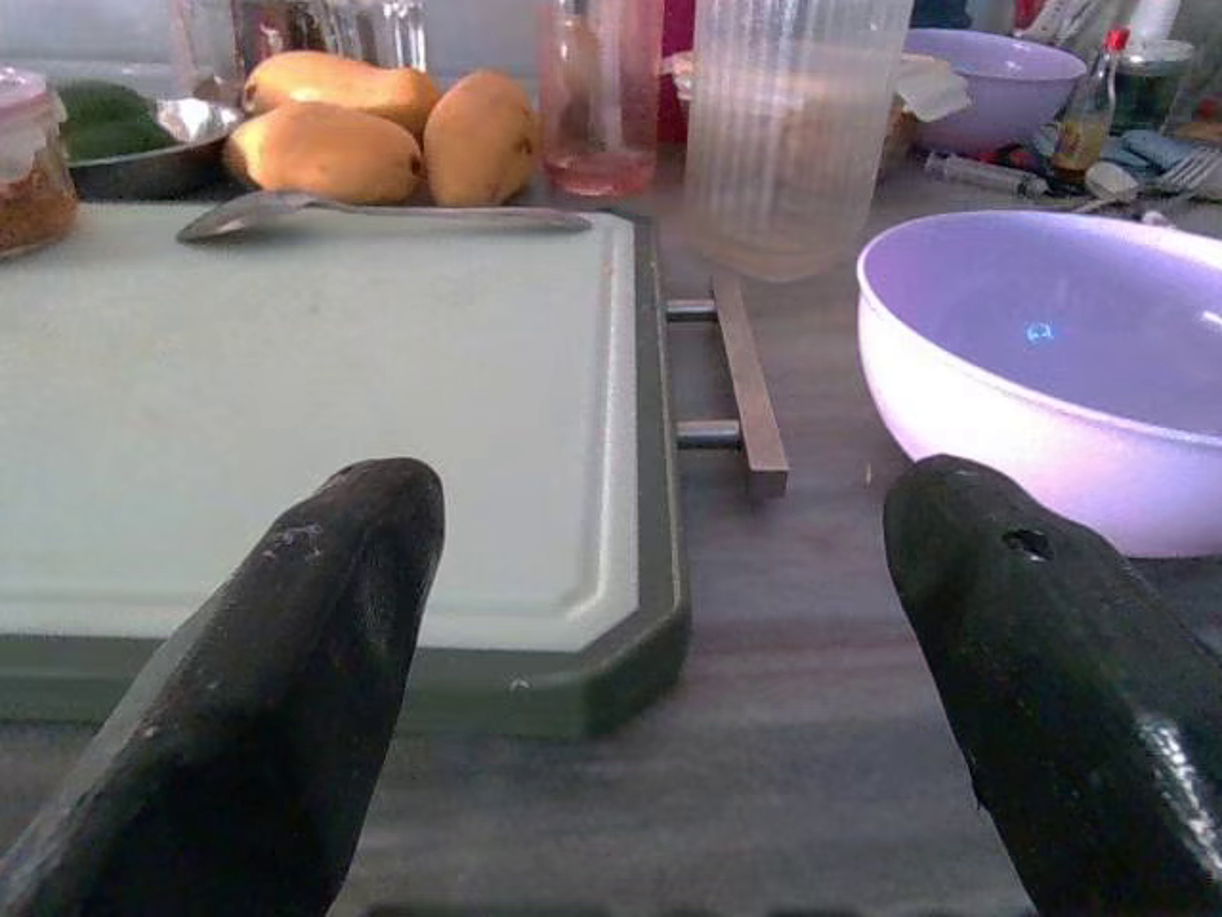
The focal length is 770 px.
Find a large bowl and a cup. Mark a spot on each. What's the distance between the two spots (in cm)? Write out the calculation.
Large bowl: pixel (1037, 344), depth ≈ 25.3 cm
Cup: pixel (600, 46), depth ≈ 41.5 cm
Offset in the image plane ≈ 23.7 cm
Depth offset = 41.5 - 25.3 = 16.2 cm
Straight-line distance = √(offset in the image plane² + depth offset²) = √(23.7² + 16.2²) = 28.7 cm
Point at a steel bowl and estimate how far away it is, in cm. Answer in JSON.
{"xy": [176, 170], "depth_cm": 42.3}
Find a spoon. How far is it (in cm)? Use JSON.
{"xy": [256, 209], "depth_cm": 34.2}
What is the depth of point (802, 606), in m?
0.188
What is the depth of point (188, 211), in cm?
36.6
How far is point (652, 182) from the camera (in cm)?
46.6
